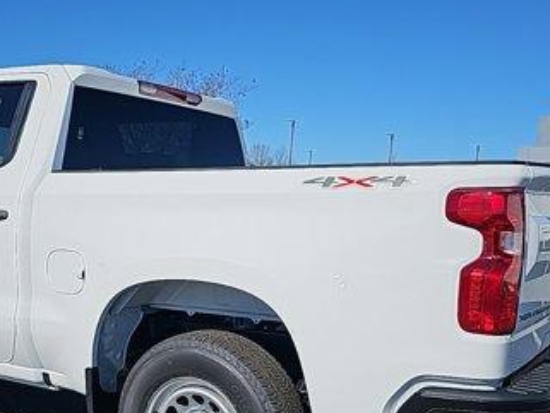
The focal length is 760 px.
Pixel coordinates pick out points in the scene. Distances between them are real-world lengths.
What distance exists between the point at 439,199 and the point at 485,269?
0.91 ft

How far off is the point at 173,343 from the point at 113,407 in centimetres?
68

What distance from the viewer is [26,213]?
3528mm

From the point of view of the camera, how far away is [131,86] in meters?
4.27

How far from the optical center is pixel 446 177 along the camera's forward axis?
8.74ft

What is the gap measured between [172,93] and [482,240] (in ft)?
8.35

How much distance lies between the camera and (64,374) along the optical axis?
11.4ft

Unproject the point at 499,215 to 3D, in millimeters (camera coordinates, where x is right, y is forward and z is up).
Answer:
(733, 2608, -34)

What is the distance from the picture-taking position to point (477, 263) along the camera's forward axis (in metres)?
2.60

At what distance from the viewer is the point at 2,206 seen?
3.60m

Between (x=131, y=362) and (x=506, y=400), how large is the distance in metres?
1.87

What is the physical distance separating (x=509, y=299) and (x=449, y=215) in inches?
13.7

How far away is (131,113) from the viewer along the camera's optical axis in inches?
168

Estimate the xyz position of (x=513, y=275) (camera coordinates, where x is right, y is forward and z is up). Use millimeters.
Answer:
(793, 2637, -235)

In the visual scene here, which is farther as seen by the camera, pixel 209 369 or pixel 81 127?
pixel 81 127

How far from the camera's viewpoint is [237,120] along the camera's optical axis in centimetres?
529

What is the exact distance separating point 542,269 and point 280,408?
3.74 feet

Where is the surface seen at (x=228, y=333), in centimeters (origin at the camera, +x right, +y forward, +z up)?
(-20, 319, -54)

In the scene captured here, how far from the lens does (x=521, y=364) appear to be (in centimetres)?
282
